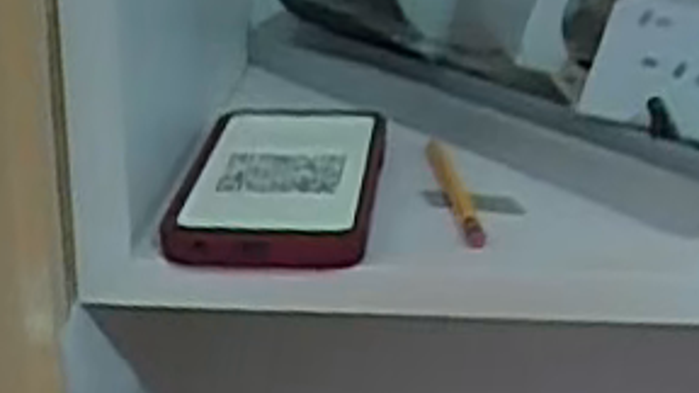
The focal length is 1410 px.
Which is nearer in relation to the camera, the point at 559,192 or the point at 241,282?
the point at 241,282

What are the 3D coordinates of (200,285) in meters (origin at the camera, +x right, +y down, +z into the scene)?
(-0.058, 0.035, 0.551)

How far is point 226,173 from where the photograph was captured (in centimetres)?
60.9

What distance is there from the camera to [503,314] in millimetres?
553

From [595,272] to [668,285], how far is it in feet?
0.09

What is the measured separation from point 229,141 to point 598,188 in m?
0.17

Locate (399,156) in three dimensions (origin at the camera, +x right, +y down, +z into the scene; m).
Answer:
(0.023, -0.019, 0.680)

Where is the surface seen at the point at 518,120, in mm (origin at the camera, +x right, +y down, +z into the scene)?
(78, -35, 671)

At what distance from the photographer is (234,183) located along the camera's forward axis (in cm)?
59.8

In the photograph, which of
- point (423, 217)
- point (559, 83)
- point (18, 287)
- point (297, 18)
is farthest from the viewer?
point (297, 18)

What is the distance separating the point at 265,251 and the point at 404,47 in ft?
0.96

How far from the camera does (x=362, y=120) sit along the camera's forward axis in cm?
70.2

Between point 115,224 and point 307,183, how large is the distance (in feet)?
0.35

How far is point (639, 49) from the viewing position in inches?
25.89

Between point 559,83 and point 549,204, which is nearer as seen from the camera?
point 549,204

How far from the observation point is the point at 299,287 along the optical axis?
0.55 metres

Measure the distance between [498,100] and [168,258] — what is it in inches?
8.68

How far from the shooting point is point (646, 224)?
0.59m

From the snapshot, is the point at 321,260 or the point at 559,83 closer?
the point at 321,260

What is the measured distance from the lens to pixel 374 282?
0.55 meters

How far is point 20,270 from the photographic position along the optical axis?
50.2 centimetres

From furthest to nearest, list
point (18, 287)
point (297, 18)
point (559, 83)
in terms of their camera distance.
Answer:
point (297, 18)
point (559, 83)
point (18, 287)

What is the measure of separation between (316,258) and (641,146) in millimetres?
179
